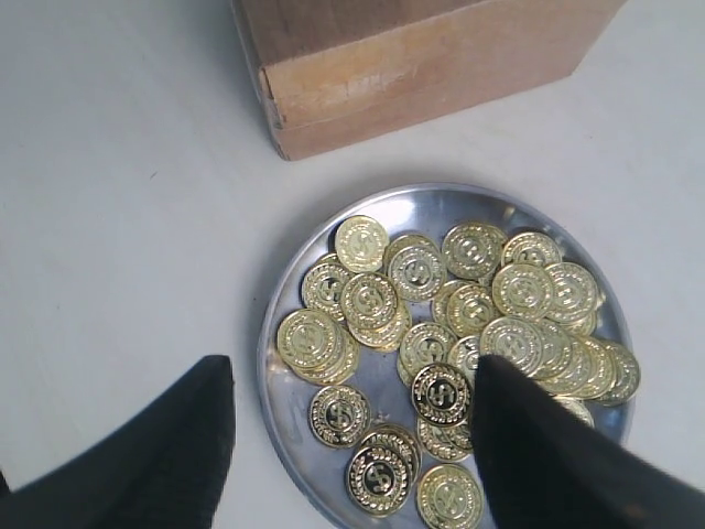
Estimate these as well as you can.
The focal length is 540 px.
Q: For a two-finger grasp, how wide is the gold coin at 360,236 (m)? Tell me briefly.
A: The gold coin at 360,236 has a width of 0.032 meters.
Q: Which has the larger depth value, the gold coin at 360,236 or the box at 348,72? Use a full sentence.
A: Of the two, the gold coin at 360,236 and the box at 348,72, the farther is the gold coin.
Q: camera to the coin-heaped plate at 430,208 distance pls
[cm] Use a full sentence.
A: In camera coordinates, the coin-heaped plate at 430,208 has a depth of 32.8 centimeters.
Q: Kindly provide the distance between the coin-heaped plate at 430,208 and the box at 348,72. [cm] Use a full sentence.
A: The distance separating the coin-heaped plate at 430,208 and the box at 348,72 is roughly 10.1 centimeters.
